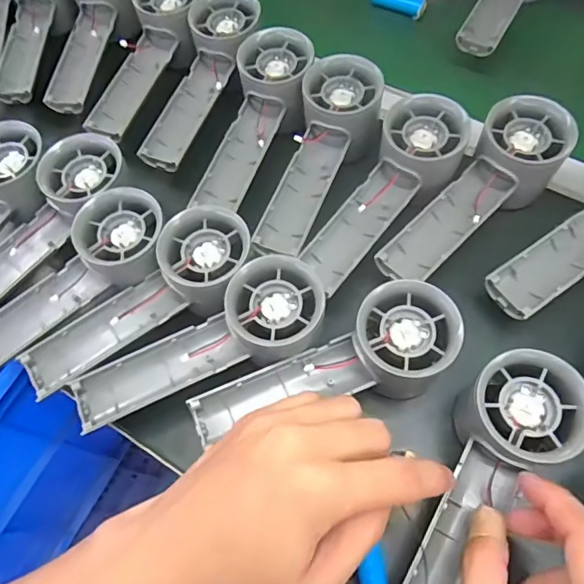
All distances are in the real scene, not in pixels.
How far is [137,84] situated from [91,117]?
0.153 ft

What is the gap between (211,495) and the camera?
0.658 feet

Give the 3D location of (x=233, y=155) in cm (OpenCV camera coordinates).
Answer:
(-4.4, -10.2, 37.0)

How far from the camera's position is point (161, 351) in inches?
12.08

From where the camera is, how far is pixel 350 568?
205 millimetres

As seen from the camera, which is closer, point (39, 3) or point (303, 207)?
point (303, 207)

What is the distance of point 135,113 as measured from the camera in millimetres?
386

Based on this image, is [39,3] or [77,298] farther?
[39,3]

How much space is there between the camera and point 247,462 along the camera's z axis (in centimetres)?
20.3

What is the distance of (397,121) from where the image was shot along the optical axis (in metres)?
0.345

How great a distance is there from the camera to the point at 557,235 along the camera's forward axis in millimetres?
321

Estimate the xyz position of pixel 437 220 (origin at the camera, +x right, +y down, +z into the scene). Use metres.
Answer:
(0.100, -0.049, 0.340)

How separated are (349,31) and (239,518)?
52.3cm

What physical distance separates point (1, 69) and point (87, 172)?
0.533ft

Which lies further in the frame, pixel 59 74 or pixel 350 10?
pixel 350 10

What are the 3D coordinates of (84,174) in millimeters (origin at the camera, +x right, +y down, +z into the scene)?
(-143, -81, 342)

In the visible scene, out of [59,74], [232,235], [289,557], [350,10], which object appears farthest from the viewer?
[350,10]

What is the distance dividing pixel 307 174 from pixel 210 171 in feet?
0.230

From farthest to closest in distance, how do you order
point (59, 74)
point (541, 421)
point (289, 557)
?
point (59, 74)
point (541, 421)
point (289, 557)

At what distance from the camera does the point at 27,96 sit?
401 millimetres

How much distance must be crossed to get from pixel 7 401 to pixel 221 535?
0.355 metres

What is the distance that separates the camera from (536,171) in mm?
331

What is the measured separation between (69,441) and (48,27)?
16.72 inches
